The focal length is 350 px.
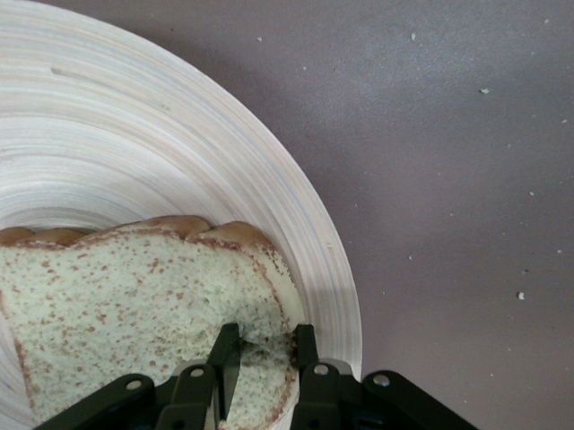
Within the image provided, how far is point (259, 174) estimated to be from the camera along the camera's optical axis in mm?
140

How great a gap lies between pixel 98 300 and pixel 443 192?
0.574 feet

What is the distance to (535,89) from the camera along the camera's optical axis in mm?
172

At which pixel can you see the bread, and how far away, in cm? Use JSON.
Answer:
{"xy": [117, 305], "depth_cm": 15.2}

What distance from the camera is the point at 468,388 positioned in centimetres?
20.6

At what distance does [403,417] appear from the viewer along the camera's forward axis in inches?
3.64

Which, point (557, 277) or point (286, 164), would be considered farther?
point (557, 277)

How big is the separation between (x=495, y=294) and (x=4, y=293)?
0.25 metres

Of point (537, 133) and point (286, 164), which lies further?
point (537, 133)

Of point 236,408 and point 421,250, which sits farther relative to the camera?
point 421,250

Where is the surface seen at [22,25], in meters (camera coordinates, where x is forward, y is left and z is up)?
(0.128, 0.099, 0.071)

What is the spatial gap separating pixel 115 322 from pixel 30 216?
0.231 feet

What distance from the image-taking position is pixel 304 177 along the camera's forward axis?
13.5 cm

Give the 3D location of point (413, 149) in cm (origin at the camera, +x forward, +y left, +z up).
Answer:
(17.7, -6.3, 3.4)

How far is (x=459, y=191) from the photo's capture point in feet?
0.60

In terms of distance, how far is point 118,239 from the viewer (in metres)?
0.15

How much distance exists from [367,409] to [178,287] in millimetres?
89

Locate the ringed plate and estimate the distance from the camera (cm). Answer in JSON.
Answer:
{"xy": [134, 134], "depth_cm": 14.6}

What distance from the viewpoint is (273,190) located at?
0.462 feet
